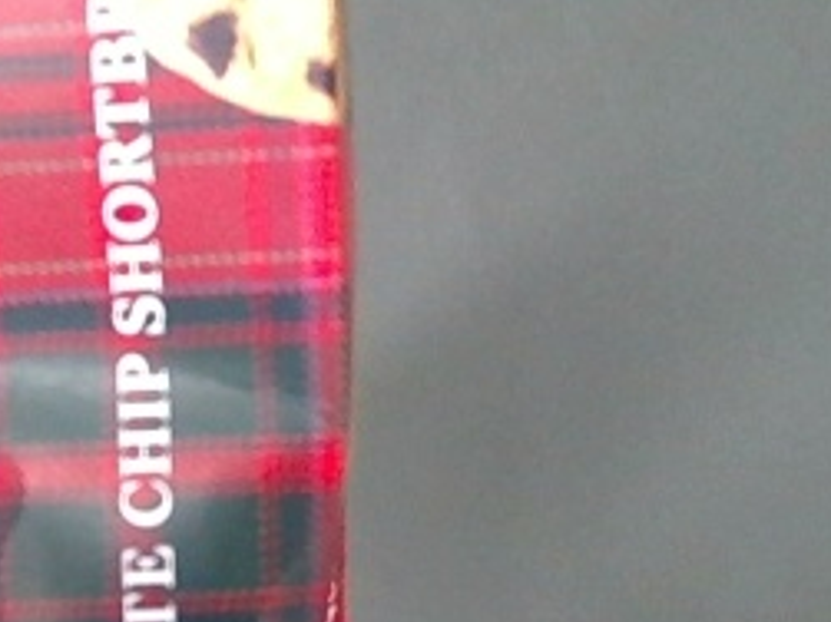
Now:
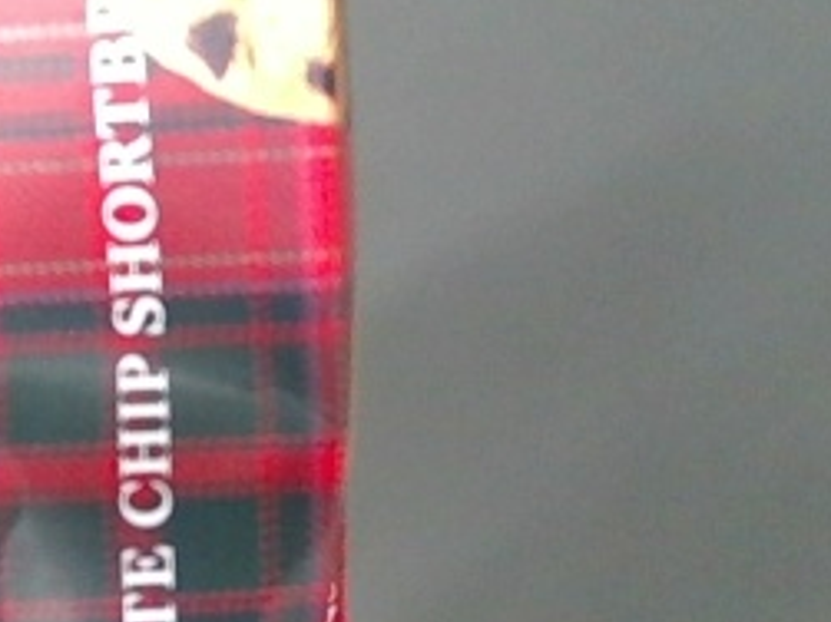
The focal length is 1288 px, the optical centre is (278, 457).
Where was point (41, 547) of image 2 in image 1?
moved
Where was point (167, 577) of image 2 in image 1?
moved
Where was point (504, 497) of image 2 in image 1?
[798, 329]
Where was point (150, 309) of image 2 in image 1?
moved
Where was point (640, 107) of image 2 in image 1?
out of view
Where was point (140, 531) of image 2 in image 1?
moved
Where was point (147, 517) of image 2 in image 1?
moved
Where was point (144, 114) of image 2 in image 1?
moved
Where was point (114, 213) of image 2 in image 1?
moved
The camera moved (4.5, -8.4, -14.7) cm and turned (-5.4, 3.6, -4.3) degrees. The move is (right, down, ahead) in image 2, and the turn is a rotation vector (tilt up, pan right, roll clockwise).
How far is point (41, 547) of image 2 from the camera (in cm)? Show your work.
In image 1: it moved, so can't triangulate
Estimated depth: about 9.4 cm
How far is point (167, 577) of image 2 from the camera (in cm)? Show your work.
In image 1: it moved, so can't triangulate
Estimated depth: about 9.5 cm
